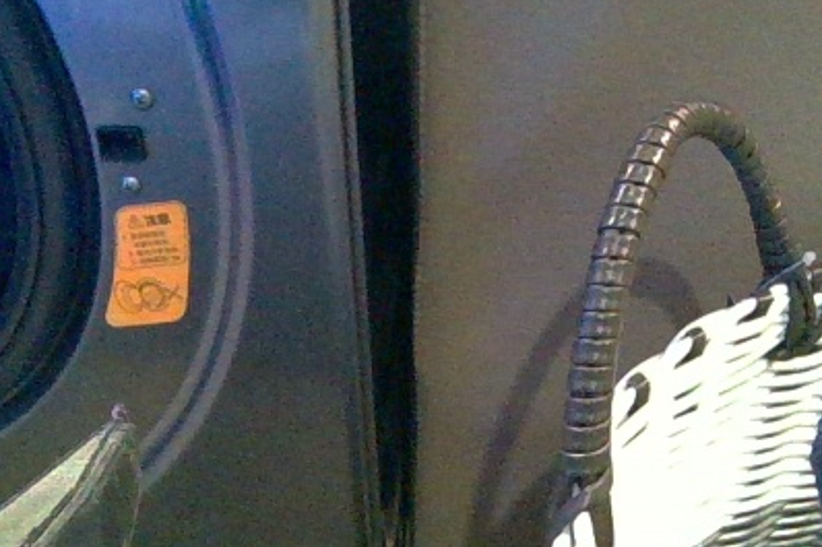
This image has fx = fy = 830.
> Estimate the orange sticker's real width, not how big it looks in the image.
Approx. 3.3 cm.
